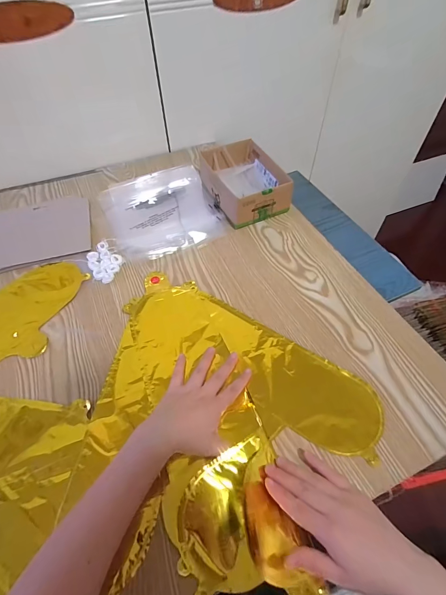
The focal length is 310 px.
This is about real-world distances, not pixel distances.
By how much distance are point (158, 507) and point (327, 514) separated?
0.585ft

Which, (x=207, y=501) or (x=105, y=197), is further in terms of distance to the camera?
(x=105, y=197)

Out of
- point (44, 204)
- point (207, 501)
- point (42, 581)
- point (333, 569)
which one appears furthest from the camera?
point (44, 204)

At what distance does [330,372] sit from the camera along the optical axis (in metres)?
0.44

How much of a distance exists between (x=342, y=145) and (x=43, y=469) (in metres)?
1.56

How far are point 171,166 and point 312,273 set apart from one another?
1.505ft

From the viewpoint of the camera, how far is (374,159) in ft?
4.47

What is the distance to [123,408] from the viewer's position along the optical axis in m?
0.41

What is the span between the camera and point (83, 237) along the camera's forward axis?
0.60 metres

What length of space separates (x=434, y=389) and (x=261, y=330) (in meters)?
0.24

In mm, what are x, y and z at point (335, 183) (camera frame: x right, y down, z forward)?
(536, -547, 1490)

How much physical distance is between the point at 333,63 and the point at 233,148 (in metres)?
0.41

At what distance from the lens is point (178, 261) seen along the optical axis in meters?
0.57

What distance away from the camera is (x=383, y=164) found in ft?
4.43

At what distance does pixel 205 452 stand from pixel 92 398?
170mm

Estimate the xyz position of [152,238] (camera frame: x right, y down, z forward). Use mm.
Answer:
(-136, -114, 601)

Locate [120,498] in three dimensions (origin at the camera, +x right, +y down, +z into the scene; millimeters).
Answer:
(-100, 196, 304)

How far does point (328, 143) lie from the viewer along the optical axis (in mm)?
1432

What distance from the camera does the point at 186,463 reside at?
1.200ft

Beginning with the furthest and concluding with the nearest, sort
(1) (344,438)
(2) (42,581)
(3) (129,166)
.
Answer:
(3) (129,166), (1) (344,438), (2) (42,581)

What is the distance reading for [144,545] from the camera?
32.5cm

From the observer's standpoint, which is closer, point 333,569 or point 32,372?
point 333,569

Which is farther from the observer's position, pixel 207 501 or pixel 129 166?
pixel 129 166
